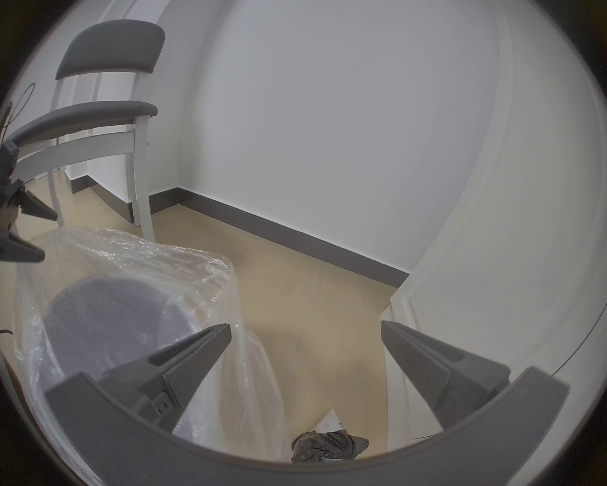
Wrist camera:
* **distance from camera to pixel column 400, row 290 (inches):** 17
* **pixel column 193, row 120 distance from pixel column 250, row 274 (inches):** 28
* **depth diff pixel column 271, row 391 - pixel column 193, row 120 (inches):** -10
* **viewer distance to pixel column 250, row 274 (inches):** 21
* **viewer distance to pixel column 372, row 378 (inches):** 13
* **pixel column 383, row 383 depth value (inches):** 13
